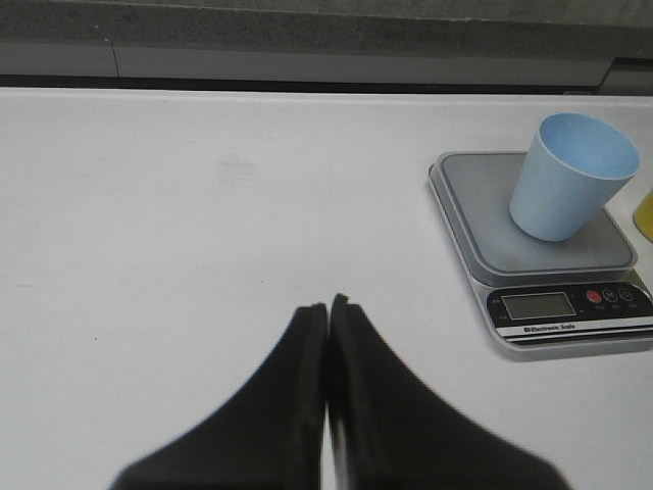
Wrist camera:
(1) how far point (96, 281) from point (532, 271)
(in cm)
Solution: 33.6cm
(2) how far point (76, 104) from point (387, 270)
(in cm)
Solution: 36.6cm
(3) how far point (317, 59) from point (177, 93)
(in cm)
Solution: 16.2cm
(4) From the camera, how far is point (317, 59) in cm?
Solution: 56.7cm
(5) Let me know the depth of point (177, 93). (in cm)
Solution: 55.8cm
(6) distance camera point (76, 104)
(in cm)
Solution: 52.5cm
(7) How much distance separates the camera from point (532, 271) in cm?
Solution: 39.2cm
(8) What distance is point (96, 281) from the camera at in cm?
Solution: 38.5cm
